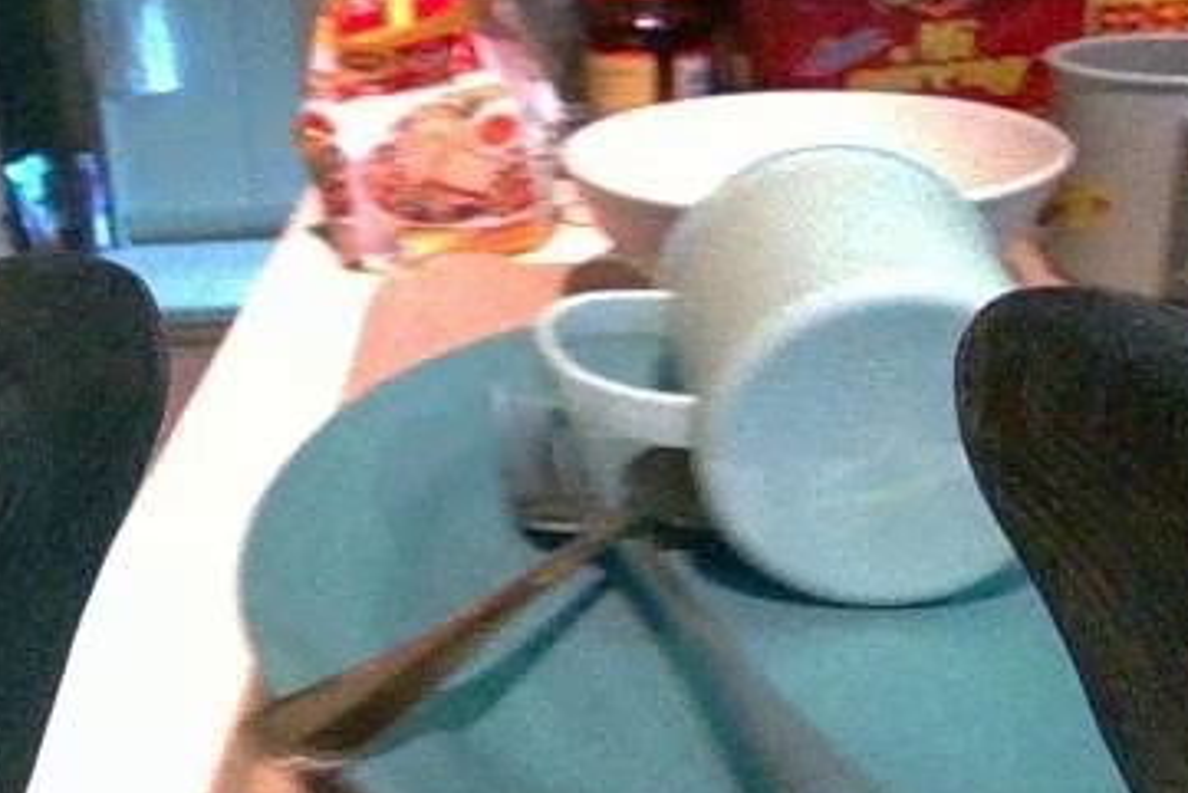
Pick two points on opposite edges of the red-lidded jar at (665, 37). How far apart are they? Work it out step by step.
Physical span ≈ 5.5 cm
Opposite edges: (587, 37), (715, 37)
Span in pixels = 715 − 587 = 128 px
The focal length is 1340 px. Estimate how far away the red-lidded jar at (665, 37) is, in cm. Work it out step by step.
Depth = focal length × physical span ÷ span in pixels = 1340 × 5.5 ÷ 128 = 57.6 cm
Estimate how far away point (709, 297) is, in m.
0.295
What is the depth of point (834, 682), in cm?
25.8
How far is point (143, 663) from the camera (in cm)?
28.2
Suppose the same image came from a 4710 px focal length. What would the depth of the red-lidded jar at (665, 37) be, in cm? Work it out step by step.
Depth = focal length × physical span ÷ span in pixels = 4710 × 5.5 ÷ 128 = 202.4 cm
